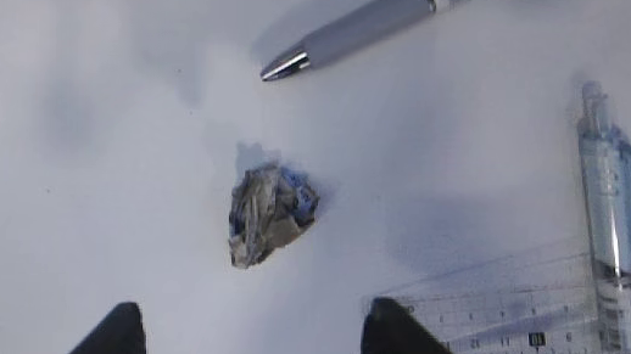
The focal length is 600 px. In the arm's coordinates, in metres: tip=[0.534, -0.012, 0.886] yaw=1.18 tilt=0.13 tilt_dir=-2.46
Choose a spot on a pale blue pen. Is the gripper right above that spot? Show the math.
Pale blue pen: at (616, 240)
Going straight down, the gripper lands at: (273, 183)
Error right in the picture ≈ 0.110 m
Error up in the picture ≈ -0.016 m
Picture right, in the arm's axes = (cos(yaw), sin(yaw)) = (cos(1.18), sin(1.18)) = (0.381, 0.925)
Picture up, in the arm's axes = (-sin(yaw), cos(yaw)) = (-0.925, 0.381)
Move = error right · picture right + error up · picture up = 0.110 · (0.381, 0.925) + (-0.016) · (-0.925, 0.381) = (0.057, 0.096) m
Goal = tip + move = (0.534, -0.012) + (0.057, 0.096) = (0.591, 0.084) m
Length of the move = √(0.057² + 0.096²) = 0.112 m
Lined up (within 0.02 m)? 0.112 ≥ 0.02, so no
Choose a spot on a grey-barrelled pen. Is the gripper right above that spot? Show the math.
Grey-barrelled pen: at (398, 12)
Going straight down, the gripper lands at: (273, 183)
Error right in the picture ≈ 0.037 m
Error up in the picture ≈ 0.053 m
Picture right, in the arm's axes = (cos(yaw), sin(yaw)) = (cos(1.18), sin(1.18)) = (0.381, 0.925)
Picture up, in the arm's axes = (-sin(yaw), cos(yaw)) = (-0.925, 0.381)
Move = error right · picture right + error up · picture up = 0.037 · (0.381, 0.925) + 0.053 · (-0.925, 0.381) = (-0.035, 0.054) m
Goal = tip + move = (0.534, -0.012) + (-0.035, 0.054) = (0.499, 0.042) m
Length of the move = √((-0.035)² + 0.054²) = 0.064 m
Lined up (within 0.02 m)? 0.064 ≥ 0.02, so no
